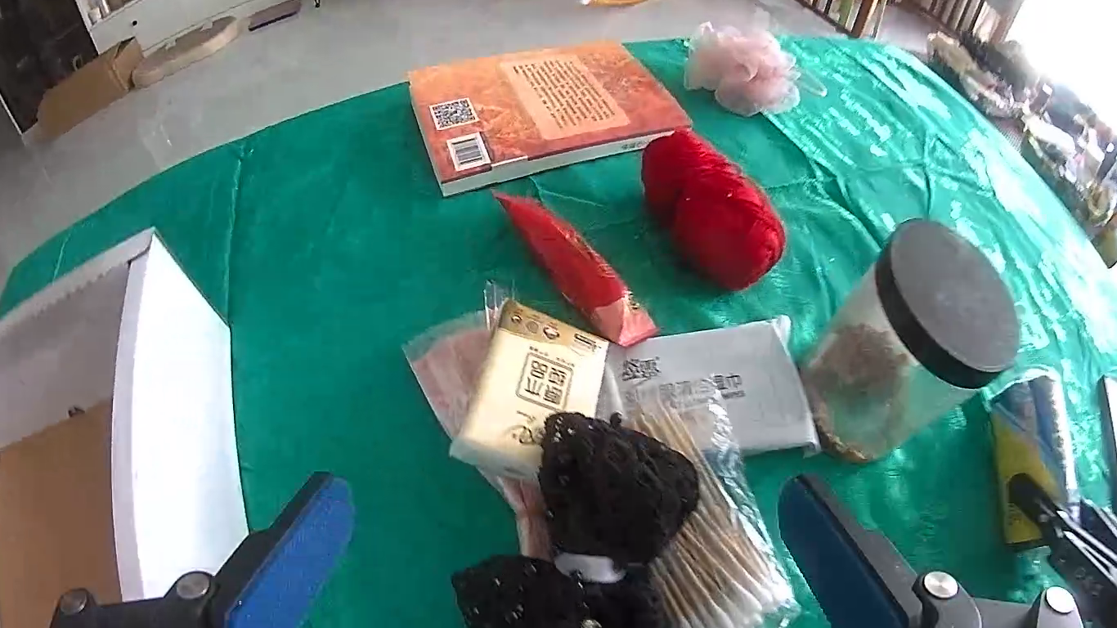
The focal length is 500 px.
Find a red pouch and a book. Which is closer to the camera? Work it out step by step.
Red pouch: at (573, 267), depth: about 27.6 cm
Book: at (549, 104), depth: about 36.1 cm
Compare the depths: 27.6 < 36.1
Answer: red pouch
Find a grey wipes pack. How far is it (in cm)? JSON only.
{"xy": [728, 388], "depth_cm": 24.9}
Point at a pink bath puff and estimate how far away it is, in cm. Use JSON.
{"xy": [741, 67], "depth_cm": 36.9}
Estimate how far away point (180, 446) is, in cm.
18.1
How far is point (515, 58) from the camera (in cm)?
39.4
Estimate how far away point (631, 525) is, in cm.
17.3
